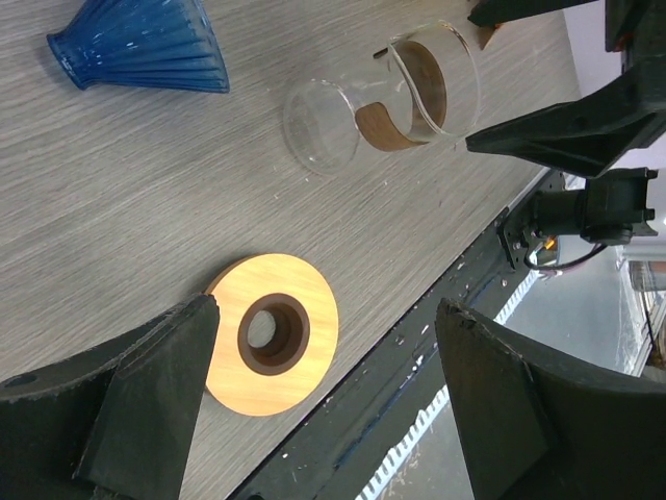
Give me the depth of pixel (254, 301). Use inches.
Roughly 11.5 in from the viewpoint.
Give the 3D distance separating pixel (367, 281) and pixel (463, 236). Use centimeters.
approx 16.3 cm
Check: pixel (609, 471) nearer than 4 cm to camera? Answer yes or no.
no
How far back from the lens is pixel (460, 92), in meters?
Roughly 0.250 m.
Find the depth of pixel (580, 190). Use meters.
Somewhere near 0.538 m.
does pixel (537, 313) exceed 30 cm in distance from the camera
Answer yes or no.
yes
